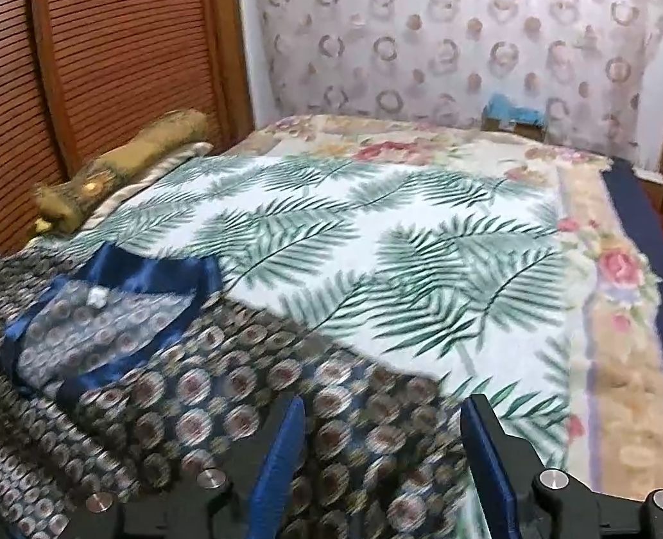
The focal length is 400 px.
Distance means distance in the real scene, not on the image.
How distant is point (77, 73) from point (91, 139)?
20.1 centimetres

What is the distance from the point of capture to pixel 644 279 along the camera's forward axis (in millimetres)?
659

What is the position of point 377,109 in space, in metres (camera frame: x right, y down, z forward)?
(0.242, -0.917, 2.158)

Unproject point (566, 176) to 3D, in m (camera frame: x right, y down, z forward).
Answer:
(0.712, -0.302, 1.063)

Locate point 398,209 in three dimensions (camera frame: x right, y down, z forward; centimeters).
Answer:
(6.9, -6.3, 41.3)

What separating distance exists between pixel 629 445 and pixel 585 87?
187.9 cm

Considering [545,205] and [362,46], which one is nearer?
[545,205]

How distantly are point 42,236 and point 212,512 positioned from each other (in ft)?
1.93

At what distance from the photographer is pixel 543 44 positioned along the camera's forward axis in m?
1.58

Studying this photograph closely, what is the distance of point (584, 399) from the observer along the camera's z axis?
1.570ft

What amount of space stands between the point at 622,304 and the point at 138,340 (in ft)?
2.54

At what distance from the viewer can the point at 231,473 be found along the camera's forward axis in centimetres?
7.8

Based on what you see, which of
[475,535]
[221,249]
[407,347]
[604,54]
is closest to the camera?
[475,535]

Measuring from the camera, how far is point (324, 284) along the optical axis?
32.3 centimetres

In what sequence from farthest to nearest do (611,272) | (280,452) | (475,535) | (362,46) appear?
(362,46) → (611,272) → (475,535) → (280,452)

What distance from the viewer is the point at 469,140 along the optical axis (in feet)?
4.41

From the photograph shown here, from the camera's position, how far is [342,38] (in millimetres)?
1994

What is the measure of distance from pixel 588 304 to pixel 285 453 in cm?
72.3

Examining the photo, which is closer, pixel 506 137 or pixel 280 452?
pixel 280 452

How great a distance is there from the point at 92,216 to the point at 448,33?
1.95 metres

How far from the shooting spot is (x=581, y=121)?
168.2cm

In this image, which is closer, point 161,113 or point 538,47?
point 161,113

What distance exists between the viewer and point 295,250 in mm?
370
